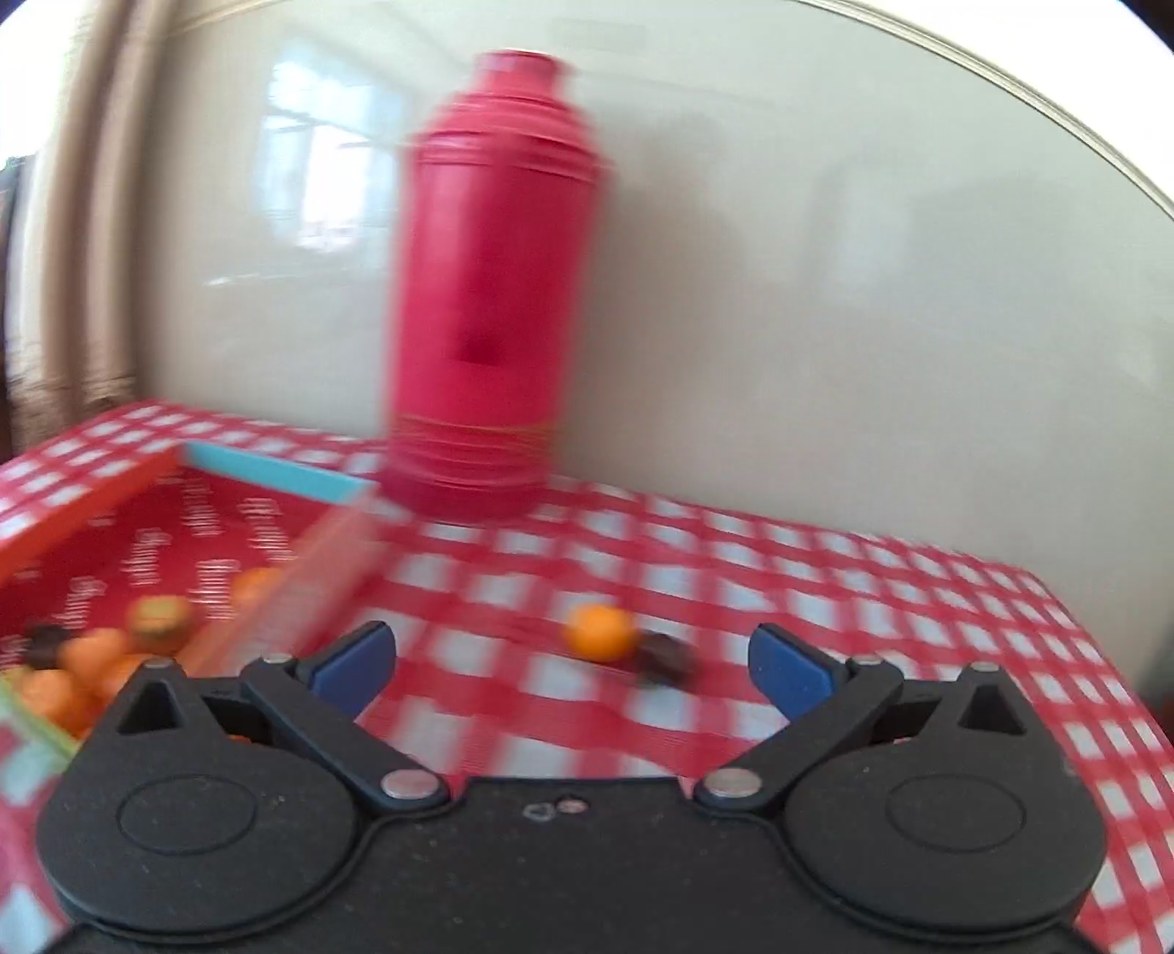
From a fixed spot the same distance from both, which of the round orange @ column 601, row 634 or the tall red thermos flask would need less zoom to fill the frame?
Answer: the tall red thermos flask
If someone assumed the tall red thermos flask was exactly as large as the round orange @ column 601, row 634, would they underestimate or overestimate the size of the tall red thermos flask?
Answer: underestimate
